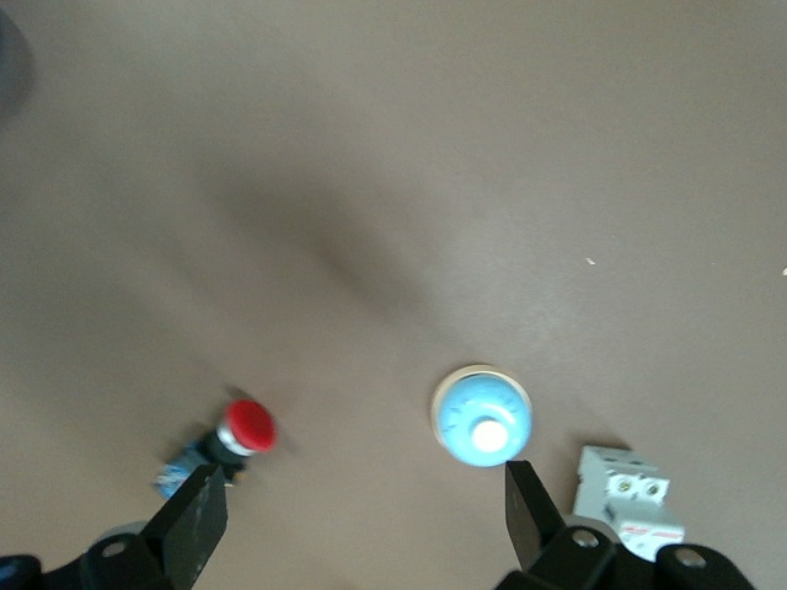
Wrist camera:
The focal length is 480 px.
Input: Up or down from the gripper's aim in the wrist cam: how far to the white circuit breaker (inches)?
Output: A correction of 2.8 in down.
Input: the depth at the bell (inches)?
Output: Estimated at 11.1 in.
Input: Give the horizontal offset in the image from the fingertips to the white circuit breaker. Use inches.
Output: Roughly 5.8 in to the right.
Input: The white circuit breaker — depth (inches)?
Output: It's 11.0 in away.
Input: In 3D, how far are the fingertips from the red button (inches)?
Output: About 6.3 in straight-line.
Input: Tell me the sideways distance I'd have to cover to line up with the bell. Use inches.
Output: It comes to 2.4 in to the right.
